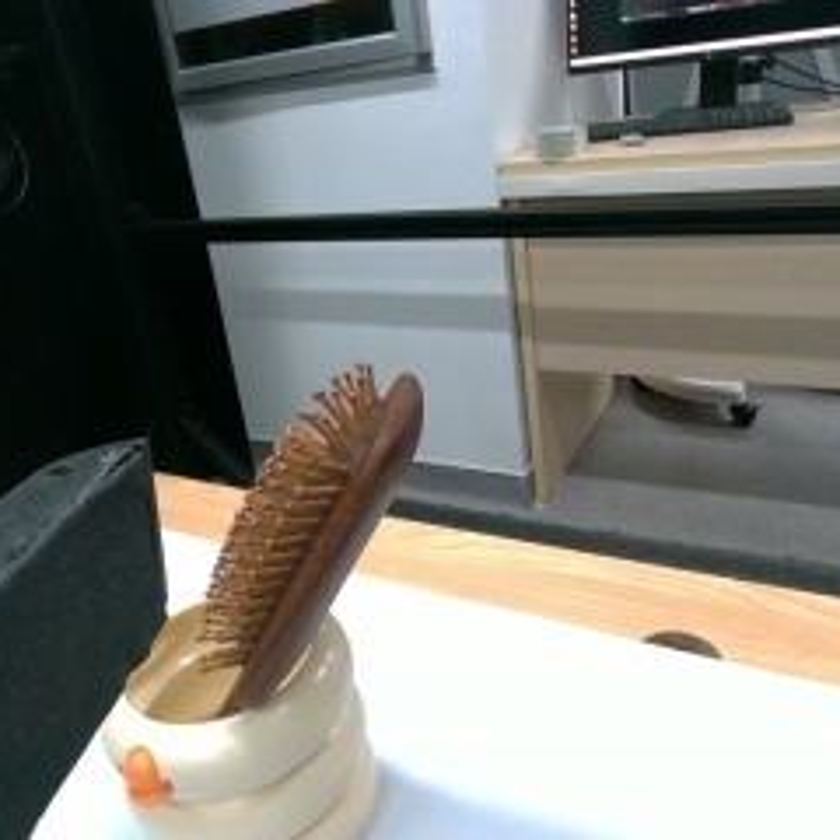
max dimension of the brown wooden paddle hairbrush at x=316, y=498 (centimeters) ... 11
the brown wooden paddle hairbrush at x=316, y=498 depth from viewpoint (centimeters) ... 24
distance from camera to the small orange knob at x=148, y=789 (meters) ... 0.27
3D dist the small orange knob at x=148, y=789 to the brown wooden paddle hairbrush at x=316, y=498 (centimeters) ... 13
